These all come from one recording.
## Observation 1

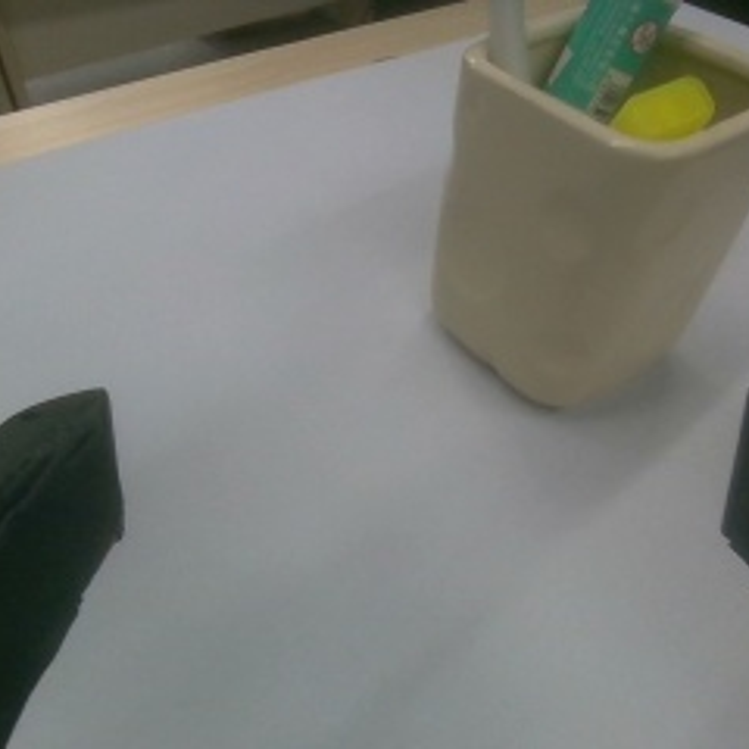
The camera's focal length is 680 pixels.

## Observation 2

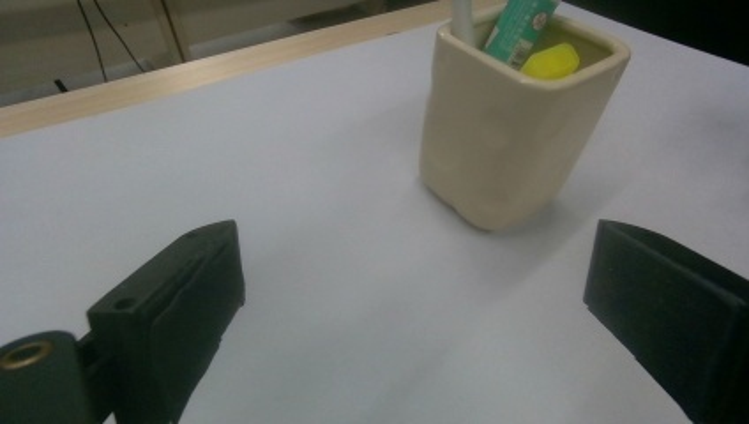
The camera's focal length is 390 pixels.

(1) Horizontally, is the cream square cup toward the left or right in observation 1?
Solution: right
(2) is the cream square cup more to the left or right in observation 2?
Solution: right
